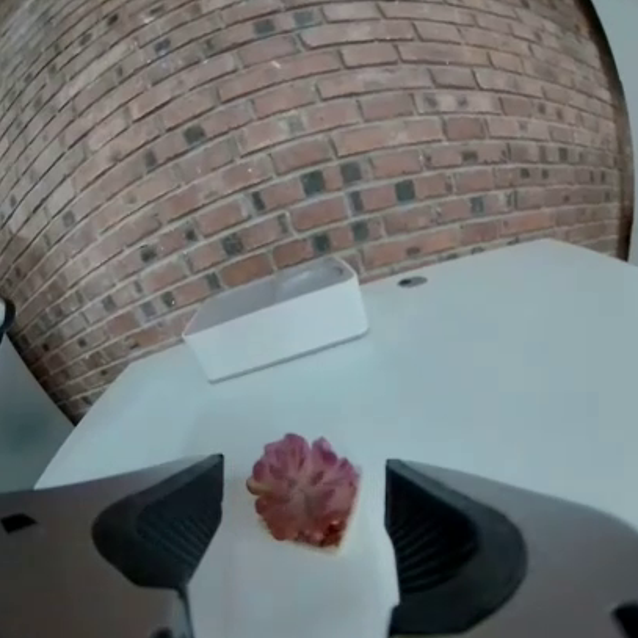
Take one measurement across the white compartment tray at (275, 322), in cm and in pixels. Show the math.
Actual size ≈ 25.1 cm
Edge pixels: (187, 348), (361, 290)
Size in the image = √((361 - 187)² + (348 - 290)²) = 183 px
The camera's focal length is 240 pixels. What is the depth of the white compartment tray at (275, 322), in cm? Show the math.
Depth = focal length × actual size / size in the image = 240 × 25.1 / 183 = 32.9 cm
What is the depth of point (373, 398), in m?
0.24
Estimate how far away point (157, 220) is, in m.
0.42
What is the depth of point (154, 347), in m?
0.57
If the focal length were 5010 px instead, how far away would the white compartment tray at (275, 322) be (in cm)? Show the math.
Depth = focal length × actual size / size in the image = 5010 × 25.1 / 183 = 687.2 cm
